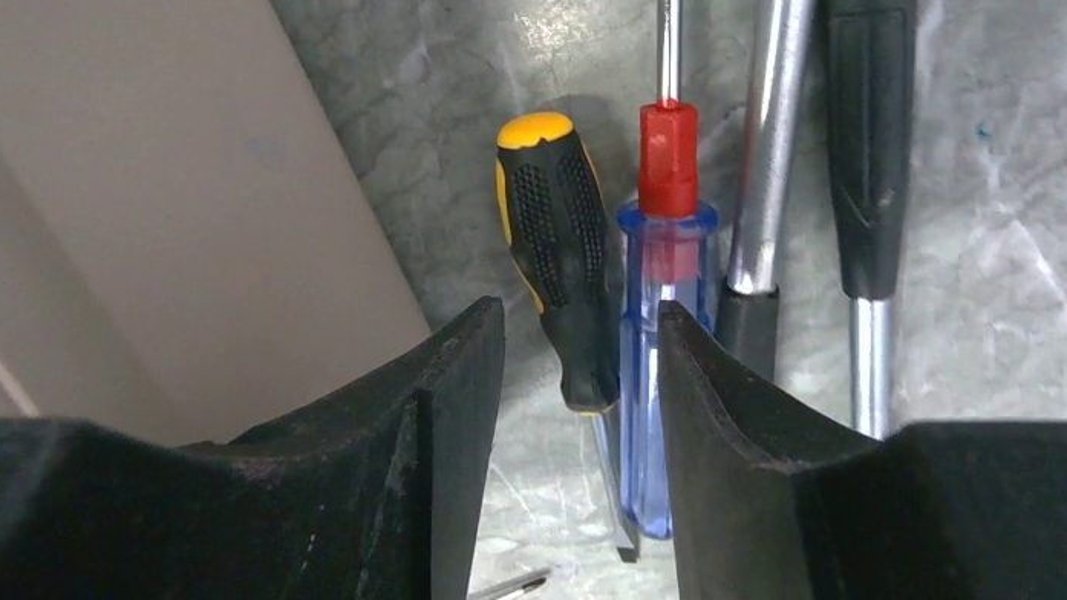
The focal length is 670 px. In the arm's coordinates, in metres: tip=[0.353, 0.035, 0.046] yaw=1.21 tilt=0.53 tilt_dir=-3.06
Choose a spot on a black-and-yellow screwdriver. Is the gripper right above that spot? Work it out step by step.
Black-and-yellow screwdriver: pixel (548, 185)
Where the gripper would land: (595, 282)
Error right in the picture ≈ -0.010 m
Error up in the picture ≈ 0.025 m
Picture right, in the arm's axes = (cos(yaw), sin(yaw)) = (cos(1.21), sin(1.21)) = (0.353, 0.936)
Picture up, in the arm's axes = (-sin(yaw), cos(yaw)) = (-0.936, 0.353)
Move = error right × picture right + error up × picture up = -0.010 × (0.353, 0.936) + 0.025 × (-0.936, 0.353) = (-0.027, -0.001) m
New position = tip + move = (0.353, 0.035) + (-0.027, -0.001) = (0.326, 0.034) m
Distance to move = √((-0.027)² + (-0.001)²) = 0.027 m
Lined up (within 0.02 m)? 0.027 ≥ 0.02, so no
